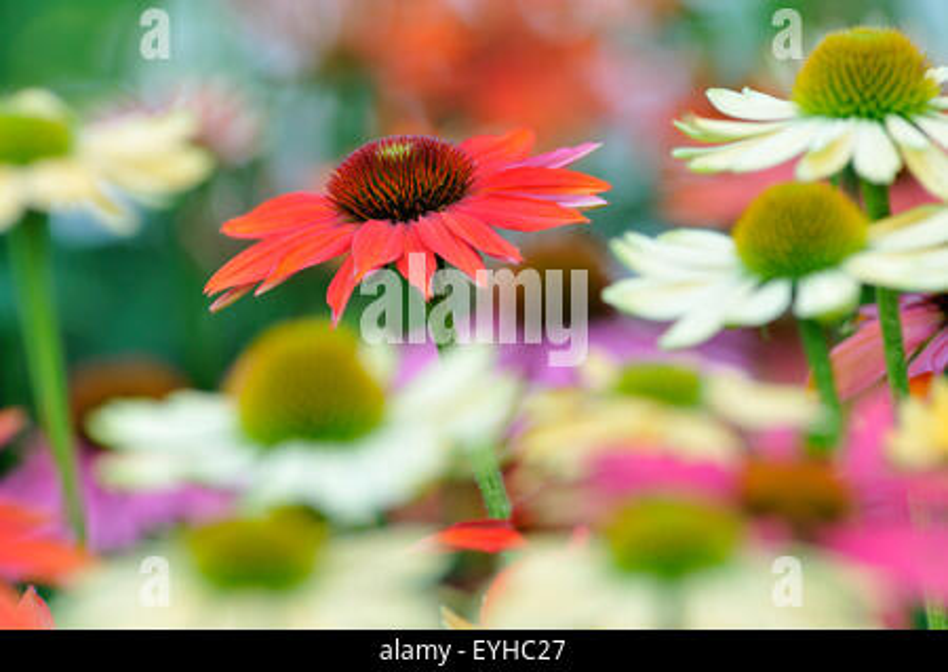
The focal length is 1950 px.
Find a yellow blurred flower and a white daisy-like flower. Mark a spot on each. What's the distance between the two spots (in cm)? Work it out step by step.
Yellow blurred flower: pixel (260, 578), depth ≈ 36.2 cm
White daisy-like flower: pixel (312, 426), depth ≈ 41.5 cm
Gap across the image ≈ 2.6 cm
Depth gap = 41.5 − 36.2 = 5.3 cm
Straight-line distance = √(gap across the image² + depth gap²) = √(2.6² + 5.3²) = 5.9 cm
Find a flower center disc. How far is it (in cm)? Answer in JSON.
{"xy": [306, 386], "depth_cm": 42.1}
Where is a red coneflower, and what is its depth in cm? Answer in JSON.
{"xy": [407, 211], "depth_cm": 50.9}
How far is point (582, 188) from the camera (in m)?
0.490
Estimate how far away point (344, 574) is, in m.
0.365
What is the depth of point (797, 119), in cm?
49.5
